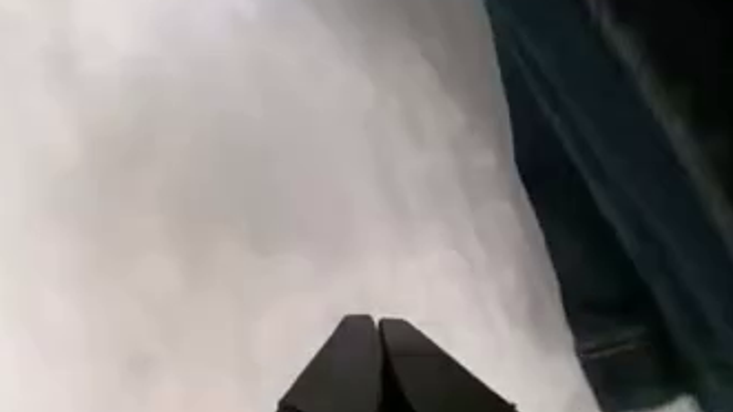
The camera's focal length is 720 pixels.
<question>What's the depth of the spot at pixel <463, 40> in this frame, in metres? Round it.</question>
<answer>0.17 metres</answer>
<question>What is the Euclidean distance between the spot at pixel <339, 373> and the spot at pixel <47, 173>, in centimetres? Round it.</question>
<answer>11 centimetres</answer>
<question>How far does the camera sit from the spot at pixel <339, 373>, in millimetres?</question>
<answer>82 millimetres</answer>
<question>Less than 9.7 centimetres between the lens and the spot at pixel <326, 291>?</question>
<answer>no</answer>
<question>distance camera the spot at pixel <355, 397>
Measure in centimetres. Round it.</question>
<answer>8 centimetres</answer>
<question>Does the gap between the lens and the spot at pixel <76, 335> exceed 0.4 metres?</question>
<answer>no</answer>
